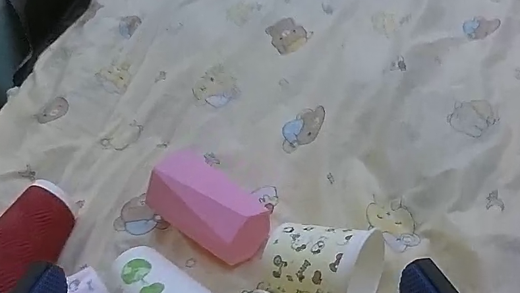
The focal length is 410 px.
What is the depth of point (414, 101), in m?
0.36
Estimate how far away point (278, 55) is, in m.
0.48
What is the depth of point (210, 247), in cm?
30.8
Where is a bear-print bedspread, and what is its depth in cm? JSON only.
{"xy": [463, 65], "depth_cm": 37.8}
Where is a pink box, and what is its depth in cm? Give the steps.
Pixel: (188, 193)
Opposite edges: (185, 235), (229, 179)
Span in pixels = sqrt((229 - 185)**2 + (235 - 179)**2) = 71 px
Actual span ~ 5.7 cm
Distance from the camera = focal length * actual span / span in pixels = 410 * 5.7 / 71 = 32.9 cm
